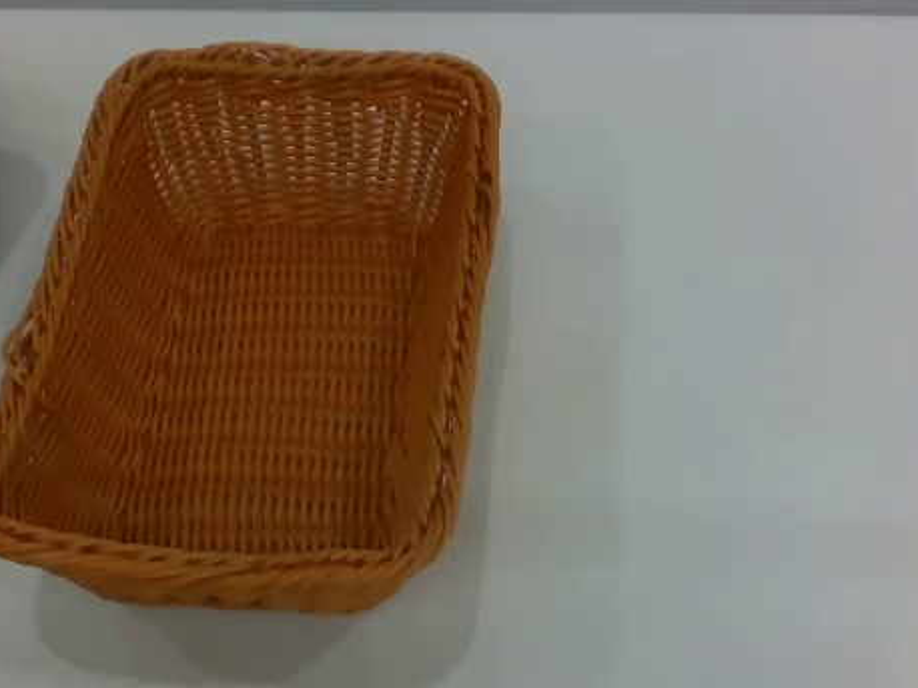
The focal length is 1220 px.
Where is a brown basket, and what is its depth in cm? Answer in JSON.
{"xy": [205, 572], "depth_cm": 43.8}
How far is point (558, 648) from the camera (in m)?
0.52
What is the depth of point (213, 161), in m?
0.64
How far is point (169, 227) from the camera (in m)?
0.64
